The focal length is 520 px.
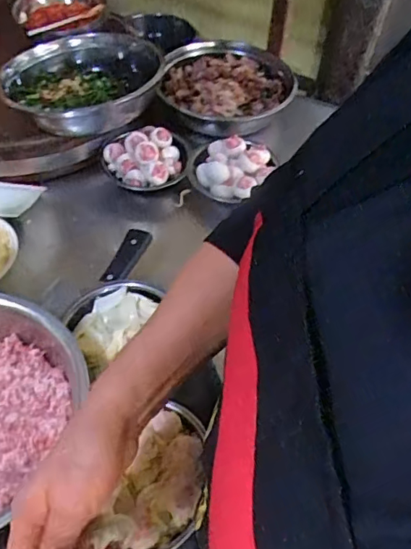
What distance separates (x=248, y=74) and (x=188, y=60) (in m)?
0.13

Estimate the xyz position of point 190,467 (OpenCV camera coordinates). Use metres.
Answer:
(-0.013, 0.178, 0.490)

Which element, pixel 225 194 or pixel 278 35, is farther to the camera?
pixel 278 35

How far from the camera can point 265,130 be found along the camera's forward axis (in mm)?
949

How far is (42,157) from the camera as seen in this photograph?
2.711 ft

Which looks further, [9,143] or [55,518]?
[9,143]

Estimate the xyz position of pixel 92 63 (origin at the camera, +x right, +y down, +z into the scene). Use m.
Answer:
(-0.200, -0.372, 0.899)

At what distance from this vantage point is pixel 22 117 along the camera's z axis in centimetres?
76.0

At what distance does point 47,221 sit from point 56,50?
0.32 m

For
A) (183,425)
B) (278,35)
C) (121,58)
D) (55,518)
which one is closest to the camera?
(55,518)

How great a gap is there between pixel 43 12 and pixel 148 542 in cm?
92.1

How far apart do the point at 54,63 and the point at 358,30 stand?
801mm

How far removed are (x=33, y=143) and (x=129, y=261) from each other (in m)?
0.28

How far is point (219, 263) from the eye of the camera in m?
0.43

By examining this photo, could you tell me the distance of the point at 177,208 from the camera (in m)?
0.82

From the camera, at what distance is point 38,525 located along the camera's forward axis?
343 millimetres

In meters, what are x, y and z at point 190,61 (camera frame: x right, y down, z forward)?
(-0.029, -0.421, 0.999)

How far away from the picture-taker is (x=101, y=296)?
0.63 metres

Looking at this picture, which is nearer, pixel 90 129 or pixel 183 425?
pixel 183 425

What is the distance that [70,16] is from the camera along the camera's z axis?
98.4 cm

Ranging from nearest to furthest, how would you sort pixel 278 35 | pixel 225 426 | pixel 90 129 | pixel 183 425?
pixel 225 426, pixel 183 425, pixel 90 129, pixel 278 35

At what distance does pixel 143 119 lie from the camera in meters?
0.85

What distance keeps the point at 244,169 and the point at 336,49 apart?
69.9 centimetres
